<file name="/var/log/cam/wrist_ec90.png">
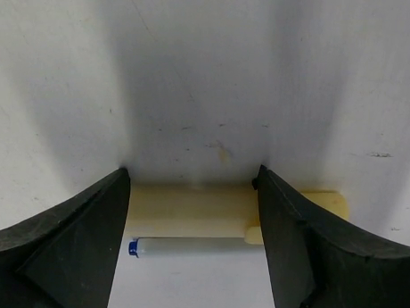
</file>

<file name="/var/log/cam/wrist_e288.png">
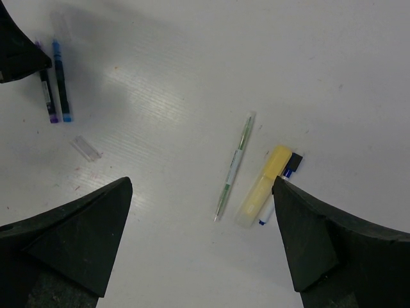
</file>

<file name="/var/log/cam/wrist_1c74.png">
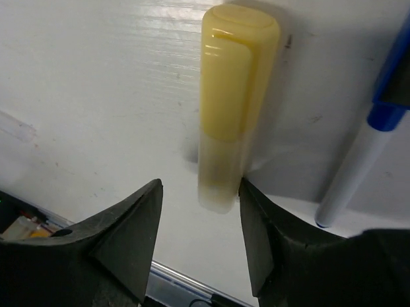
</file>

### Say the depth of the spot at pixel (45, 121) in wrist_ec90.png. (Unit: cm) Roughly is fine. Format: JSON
{"estimate_cm": 13}

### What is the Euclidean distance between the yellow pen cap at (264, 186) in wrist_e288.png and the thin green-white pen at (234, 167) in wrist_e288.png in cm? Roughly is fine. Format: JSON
{"estimate_cm": 5}

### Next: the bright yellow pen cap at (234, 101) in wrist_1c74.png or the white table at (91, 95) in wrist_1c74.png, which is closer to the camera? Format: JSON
{"estimate": "bright yellow pen cap"}

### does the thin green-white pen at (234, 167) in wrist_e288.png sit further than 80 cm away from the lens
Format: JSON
{"estimate": false}

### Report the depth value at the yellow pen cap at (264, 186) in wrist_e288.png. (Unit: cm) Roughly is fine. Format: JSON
{"estimate_cm": 33}

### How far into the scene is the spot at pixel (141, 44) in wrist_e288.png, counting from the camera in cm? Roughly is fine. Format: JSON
{"estimate_cm": 35}

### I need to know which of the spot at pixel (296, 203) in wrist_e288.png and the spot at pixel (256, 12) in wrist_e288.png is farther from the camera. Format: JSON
{"estimate": "spot at pixel (256, 12) in wrist_e288.png"}

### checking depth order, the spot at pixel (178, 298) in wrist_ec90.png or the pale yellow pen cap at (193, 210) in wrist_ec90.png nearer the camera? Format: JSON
{"estimate": "pale yellow pen cap at (193, 210) in wrist_ec90.png"}

